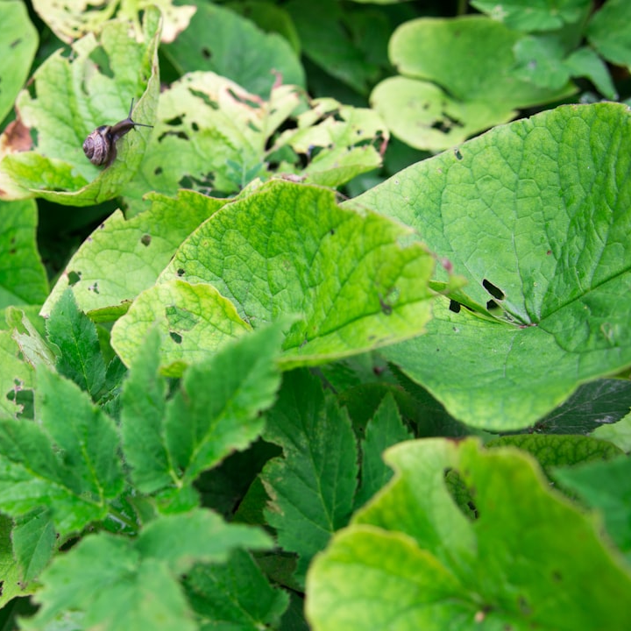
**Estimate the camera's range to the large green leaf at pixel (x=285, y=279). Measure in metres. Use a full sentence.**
The large green leaf at pixel (x=285, y=279) appears at a camera distance of 0.43 m.

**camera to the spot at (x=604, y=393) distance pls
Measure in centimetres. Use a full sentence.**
Along the camera's viewing axis, the spot at (x=604, y=393) is 43 cm out.

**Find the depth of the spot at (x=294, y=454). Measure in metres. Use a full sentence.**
Seen from the camera, the spot at (x=294, y=454) lies at a depth of 0.40 m.

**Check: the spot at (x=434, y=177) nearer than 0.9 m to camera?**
yes

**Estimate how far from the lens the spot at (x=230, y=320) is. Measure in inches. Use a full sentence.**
From the lens, the spot at (x=230, y=320) is about 16 in away.

